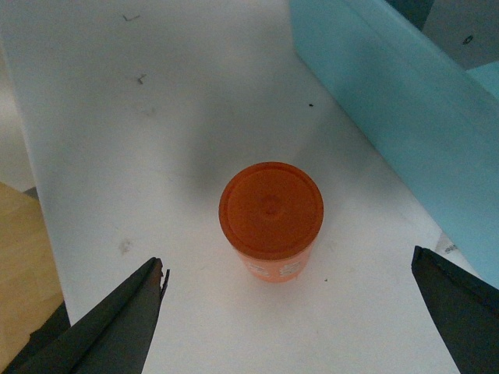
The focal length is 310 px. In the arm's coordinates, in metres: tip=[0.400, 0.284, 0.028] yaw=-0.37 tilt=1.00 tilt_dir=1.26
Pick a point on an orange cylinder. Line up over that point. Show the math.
Orange cylinder: at (270, 209)
Where the gripper would land: (274, 302)
Error right in the picture ≈ -0.001 m
Error up in the picture ≈ 0.027 m
Picture right, in the arm's axes = (cos(yaw), sin(yaw)) = (cos(-0.37), sin(-0.37)) = (0.932, -0.362)
Picture up, in the arm's axes = (-sin(yaw), cos(yaw)) = (0.362, 0.932)
Move = error right × picture right + error up × picture up = -0.001 × (0.932, -0.362) + 0.027 × (0.362, 0.932) = (0.009, 0.026) m
Target = tip + move = (0.400, 0.284) + (0.009, 0.026) = (0.409, 0.310) m
Length of the move = √(0.009² + 0.026²) = 0.028 m
Lined up before moving (within 0.02 m)? 0.028 ≥ 0.02, so no
